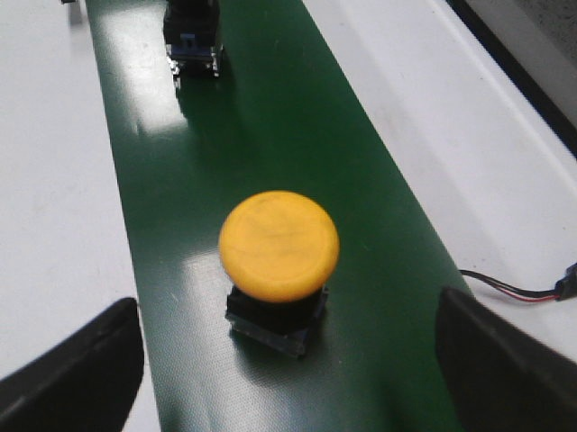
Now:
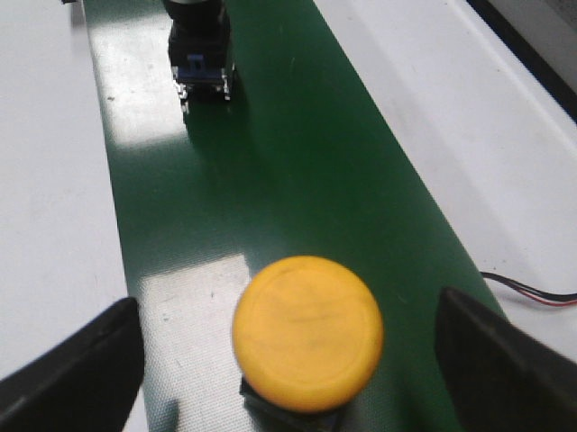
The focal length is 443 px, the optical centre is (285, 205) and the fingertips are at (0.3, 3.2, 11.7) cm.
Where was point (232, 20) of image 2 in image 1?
[221, 4]
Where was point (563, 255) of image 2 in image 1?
[538, 254]
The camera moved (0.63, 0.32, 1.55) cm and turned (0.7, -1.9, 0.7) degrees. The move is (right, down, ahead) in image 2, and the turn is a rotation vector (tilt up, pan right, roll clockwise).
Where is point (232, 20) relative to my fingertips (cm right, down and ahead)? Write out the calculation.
Match in image 1: (221, 4)
Lens distortion: small
Without the rotation = (221, 4) rotated by (-0.7, 1.9, -0.7) degrees = (234, 12)
Parallax in y = 12 - 20 = -8 px, too small to triangulate
Depth by eye: about 28.5 cm
Right of the camera = (x - centre x) * depth / focal length = (232 - 285) * 28.5 / 443 = -3.4 cm
Down from the camera = (y - centre y) * depth / focal length = (20 - 205) * 28.5 / 443 = -11.9 cm
Offset = (right, down, depth) - fingertips = (-3.4, -11.9, 28.5) - (0.3, 3.2, 11.7) = (-3.7, -15.1, 16.8) cm
Would the fingertips close on that exact spot? no
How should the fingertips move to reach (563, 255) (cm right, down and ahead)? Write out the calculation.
Match in image 1: (538, 254)
Lens distortion: small
Without the rotation = (538, 254) rotated by (-0.7, 1.9, -0.7) degrees = (559, 257)
Parallax in x = 559 - 563 = -4 px, too small to triangulate
Depth by eye: about 27.9 cm
Right of the camera: about 17.3 cm
Down from the camera: about 3.1 cm
Offset = (right, down, depth) - fingertips = (17.3, 3.1, 27.9) - (0.3, 3.2, 11.7) = (17.0, -0.1, 16.2) cm
Would the fingertips close on that exact spot? no
